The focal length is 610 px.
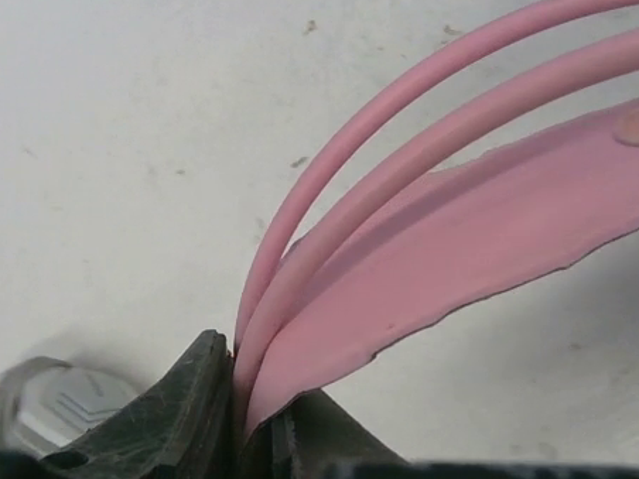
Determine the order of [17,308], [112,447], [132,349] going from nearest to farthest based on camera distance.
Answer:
1. [112,447]
2. [132,349]
3. [17,308]

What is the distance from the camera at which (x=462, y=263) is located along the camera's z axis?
9.2cm

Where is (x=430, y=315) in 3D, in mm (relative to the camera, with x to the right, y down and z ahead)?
(16, 11, 90)

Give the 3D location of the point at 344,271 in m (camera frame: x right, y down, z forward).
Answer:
(0.004, 0.005, 0.100)

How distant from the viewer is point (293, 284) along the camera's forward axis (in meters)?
0.102

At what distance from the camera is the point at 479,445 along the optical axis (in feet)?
1.233

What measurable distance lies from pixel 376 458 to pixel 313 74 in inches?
14.93

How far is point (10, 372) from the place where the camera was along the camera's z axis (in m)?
0.435

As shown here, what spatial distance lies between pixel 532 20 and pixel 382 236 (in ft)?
0.150

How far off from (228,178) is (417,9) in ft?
0.557

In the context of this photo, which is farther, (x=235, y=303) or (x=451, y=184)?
(x=235, y=303)

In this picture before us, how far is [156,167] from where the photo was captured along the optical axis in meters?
0.470

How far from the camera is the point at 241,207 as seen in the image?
1.451ft

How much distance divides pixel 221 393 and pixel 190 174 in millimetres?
373

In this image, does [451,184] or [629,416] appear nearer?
[451,184]

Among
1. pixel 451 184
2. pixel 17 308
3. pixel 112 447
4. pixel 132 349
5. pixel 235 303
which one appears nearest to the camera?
pixel 112 447

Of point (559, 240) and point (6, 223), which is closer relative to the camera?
point (559, 240)

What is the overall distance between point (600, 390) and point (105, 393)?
319 millimetres

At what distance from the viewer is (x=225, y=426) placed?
3.85 inches

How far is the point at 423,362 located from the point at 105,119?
1.026ft

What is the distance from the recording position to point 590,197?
0.295ft

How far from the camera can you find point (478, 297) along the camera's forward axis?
0.293 feet

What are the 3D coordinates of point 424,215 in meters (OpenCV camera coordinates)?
(0.016, -0.004, 0.098)
